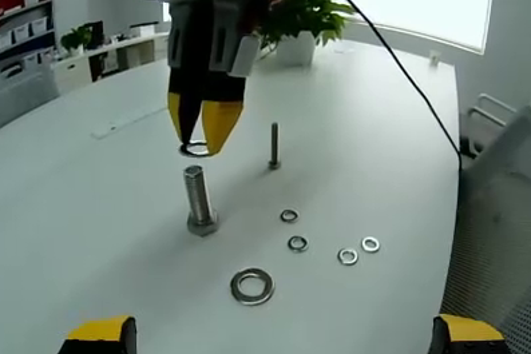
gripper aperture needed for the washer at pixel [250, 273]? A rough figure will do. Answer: To fit around the washer at pixel [250, 273], the fingers should spread 3 centimetres.
